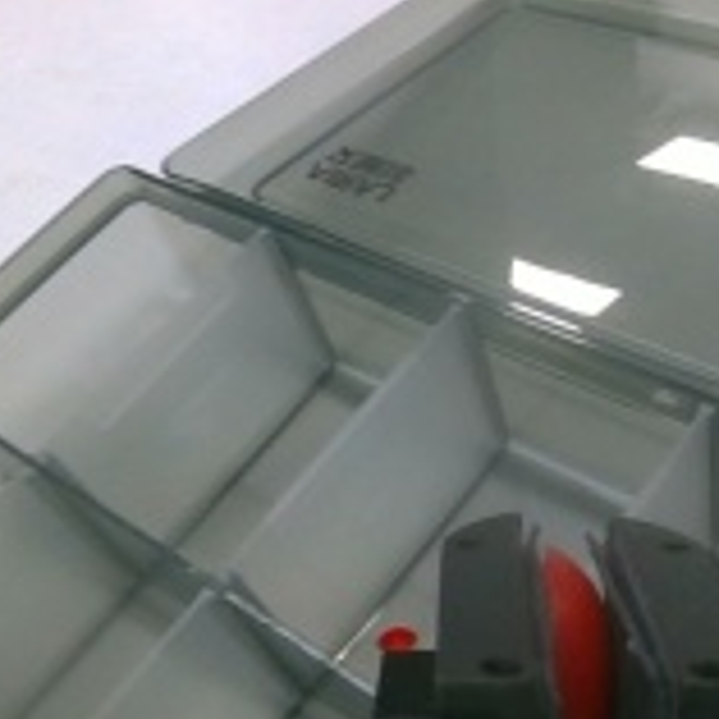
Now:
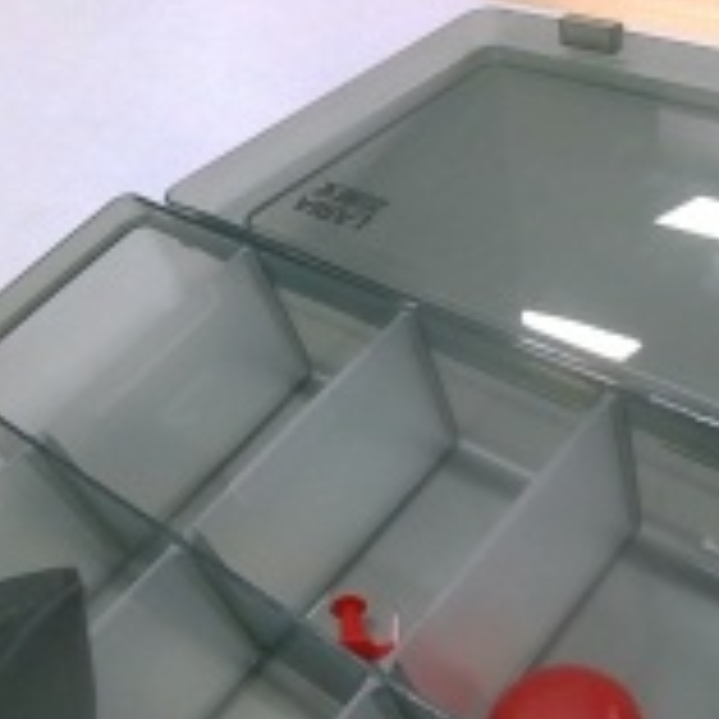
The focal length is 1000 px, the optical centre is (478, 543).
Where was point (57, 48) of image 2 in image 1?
out of view
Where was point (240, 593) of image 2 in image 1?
[286, 641]
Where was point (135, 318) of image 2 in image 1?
[133, 305]
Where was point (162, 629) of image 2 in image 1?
[196, 682]
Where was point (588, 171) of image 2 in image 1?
[632, 130]
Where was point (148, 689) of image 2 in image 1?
out of view
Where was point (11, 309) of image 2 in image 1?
out of view
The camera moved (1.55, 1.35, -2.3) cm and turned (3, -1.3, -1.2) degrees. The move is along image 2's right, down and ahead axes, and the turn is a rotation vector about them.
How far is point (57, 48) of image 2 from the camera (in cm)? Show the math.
In image 1: out of view, so can't triangulate
Estimated depth ≈ 39.4 cm
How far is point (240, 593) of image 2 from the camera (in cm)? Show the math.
In image 1: (286, 641)
Lens distortion: small
With the camera's turn undone = (286, 641) rotated by (-3, 1.3, 1.2) degrees = (306, 690)
Parallax in y = 690 − 593 = 97 px
Pixels from centre = 690 − 543 = 147 px
Depth = (focal length × move down − pixels from centre × move ahead) ÷ parallax = (1000 × 1.35 − 147 × (-2.3)) ÷ 97 = (1350 − (-338.1)) ÷ 97 = 1688.1 ÷ 97 = 17.4 cm
